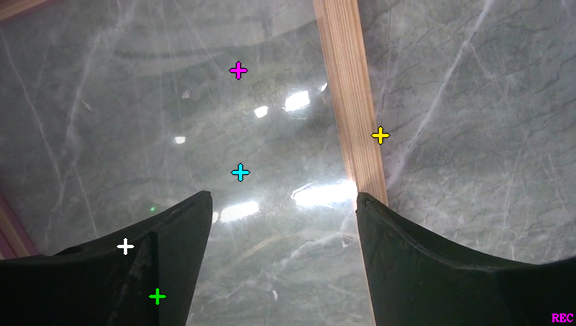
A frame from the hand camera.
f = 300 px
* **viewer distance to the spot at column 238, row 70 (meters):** 0.164
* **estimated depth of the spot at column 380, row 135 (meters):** 0.158
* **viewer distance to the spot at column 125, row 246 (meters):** 0.079
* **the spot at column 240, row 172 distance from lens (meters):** 0.187
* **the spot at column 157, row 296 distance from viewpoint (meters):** 0.091
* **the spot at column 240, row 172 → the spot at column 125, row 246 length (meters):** 0.110
